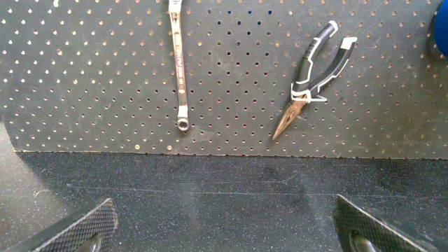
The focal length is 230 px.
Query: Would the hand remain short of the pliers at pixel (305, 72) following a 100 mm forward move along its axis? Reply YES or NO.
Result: YES.
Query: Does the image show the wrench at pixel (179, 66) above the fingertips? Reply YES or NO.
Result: YES.
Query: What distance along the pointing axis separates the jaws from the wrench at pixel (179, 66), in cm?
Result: 23.5 cm.
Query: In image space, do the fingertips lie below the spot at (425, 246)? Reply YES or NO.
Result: NO.
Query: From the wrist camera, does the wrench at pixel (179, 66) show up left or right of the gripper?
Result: Left.
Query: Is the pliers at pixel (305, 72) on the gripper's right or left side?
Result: Right.
